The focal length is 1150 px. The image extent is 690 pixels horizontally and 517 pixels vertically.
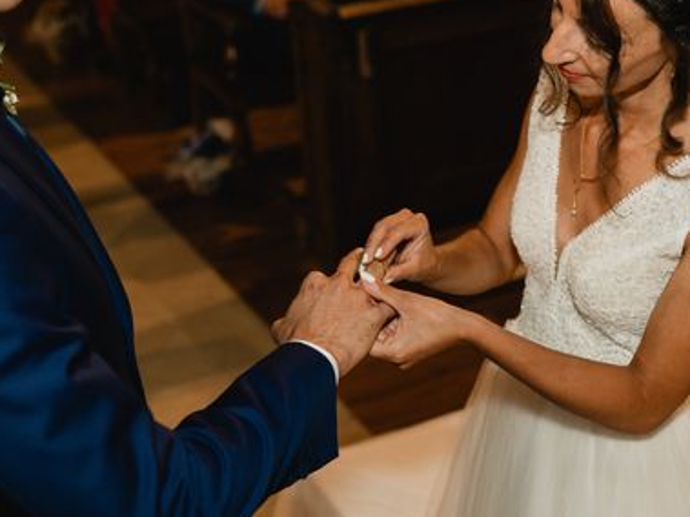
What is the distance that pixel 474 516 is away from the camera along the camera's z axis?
2.09 metres

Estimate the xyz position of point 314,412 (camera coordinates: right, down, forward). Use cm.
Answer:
(-4, 18, 138)

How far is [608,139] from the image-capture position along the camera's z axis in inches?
75.7

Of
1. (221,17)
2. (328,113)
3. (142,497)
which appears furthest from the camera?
(221,17)

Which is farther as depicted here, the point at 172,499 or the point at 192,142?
the point at 192,142

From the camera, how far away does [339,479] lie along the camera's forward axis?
248 cm

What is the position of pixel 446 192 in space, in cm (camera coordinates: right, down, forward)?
(41, -27, 462)

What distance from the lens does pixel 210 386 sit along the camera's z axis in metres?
3.93

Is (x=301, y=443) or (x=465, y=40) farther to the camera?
(x=465, y=40)

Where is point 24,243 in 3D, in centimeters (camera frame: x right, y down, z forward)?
(-31, -1, 113)

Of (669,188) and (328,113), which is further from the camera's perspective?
(328,113)

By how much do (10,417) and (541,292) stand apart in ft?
3.68

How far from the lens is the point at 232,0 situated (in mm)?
5480

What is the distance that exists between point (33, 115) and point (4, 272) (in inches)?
231

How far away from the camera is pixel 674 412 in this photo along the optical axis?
1.87 meters

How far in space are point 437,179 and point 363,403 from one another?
1.18 metres

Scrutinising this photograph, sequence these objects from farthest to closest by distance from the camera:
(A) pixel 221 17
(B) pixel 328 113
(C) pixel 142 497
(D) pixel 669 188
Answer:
(A) pixel 221 17
(B) pixel 328 113
(D) pixel 669 188
(C) pixel 142 497

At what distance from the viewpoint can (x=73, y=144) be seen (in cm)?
623

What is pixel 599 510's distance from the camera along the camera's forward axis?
192cm

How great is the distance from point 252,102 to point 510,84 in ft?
4.77

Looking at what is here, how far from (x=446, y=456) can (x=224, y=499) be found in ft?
4.42

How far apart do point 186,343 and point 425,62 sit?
1396 millimetres

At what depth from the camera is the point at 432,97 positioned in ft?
14.7
